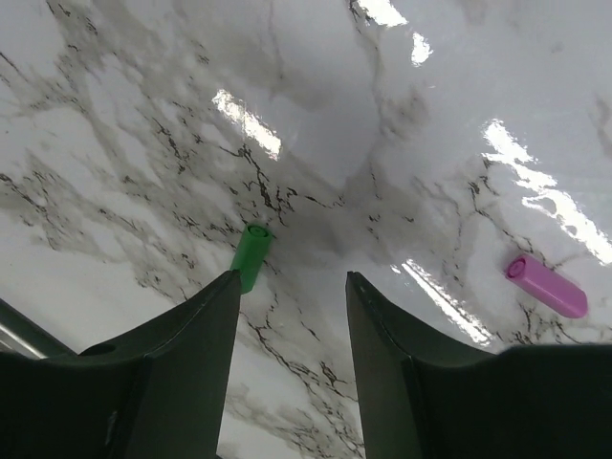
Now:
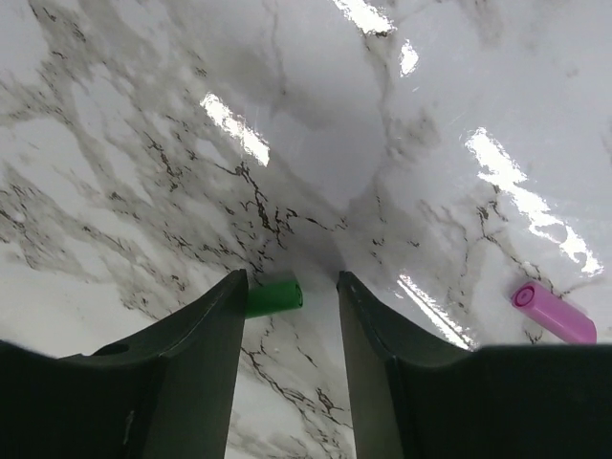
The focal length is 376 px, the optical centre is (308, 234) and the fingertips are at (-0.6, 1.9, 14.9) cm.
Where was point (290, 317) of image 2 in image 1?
[294, 293]
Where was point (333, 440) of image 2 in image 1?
[337, 412]
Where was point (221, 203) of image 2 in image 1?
[225, 183]
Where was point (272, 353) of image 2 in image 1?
[277, 327]
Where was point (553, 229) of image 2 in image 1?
[543, 203]
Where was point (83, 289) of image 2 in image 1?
[101, 268]
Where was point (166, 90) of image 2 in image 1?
[172, 77]
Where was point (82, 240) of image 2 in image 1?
[98, 222]
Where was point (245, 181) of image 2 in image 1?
[247, 162]
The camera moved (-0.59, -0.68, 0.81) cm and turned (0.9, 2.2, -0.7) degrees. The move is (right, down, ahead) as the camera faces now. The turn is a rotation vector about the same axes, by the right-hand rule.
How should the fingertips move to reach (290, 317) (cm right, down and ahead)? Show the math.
Match in image 1: (294, 293)
Lens distortion: small
Corrected for the turn = (294, 293) rotated by (-0.9, -2.2, 0.7) degrees = (279, 299)
Shift in y = 299 - 317 = -18 px
Pixels from centre = 299 - 234 = 65 px
Depth = (focal length × move down - pixels from centre × move ahead) / shift = (376 × (-0.68) - 65 × 0.81) / (-18) = (-255.68 - 52.65) / (-18) = -308.33 / (-18) = 17.1 cm
Right of the camera = (x - centre x) × depth / focal length = (290 - 308) × 17.1 / 376 = -0.8 cm
Down from the camera = (y - centre y) × depth / focal length = (317 - 234) × 17.1 / 376 = 3.8 cm
Offset = (right, down, depth) - fingertips = (-0.8, 3.8, 17.1) - (-0.6, 1.9, 14.9) = (-0.2, 1.9, 2.2) cm
Would closing now pinch that exact spot? no
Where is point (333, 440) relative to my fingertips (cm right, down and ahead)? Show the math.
Match in image 1: (337, 412)
Lens distortion: small
Corrected for the turn = (337, 412) rotated by (-0.9, -2.2, 0.7) degrees = (320, 419)
Shift in y = 419 - 440 = -21 px
Pixels from centre = 419 - 234 = 185 px
Depth = (focal length × move down - pixels from centre × move ahead) / shift = (376 × (-0.68) - 185 × 0.81) / (-21) = (-255.68 - 149.85) / (-21) = -405.53 / (-21) = 19.3 cm
Right of the camera = (x - centre x) × depth / focal length = (333 - 308) × 19.3 / 376 = 1.3 cm
Down from the camera = (y - centre y) × depth / focal length = (440 - 234) × 19.3 / 376 = 10.6 cm
Offset = (right, down, depth) - fingertips = (1.3, 10.6, 19.3) - (-0.6, 1.9, 14.9) = (1.9, 8.7, 4.4) cm
Would closing now pinch that exact spot? no
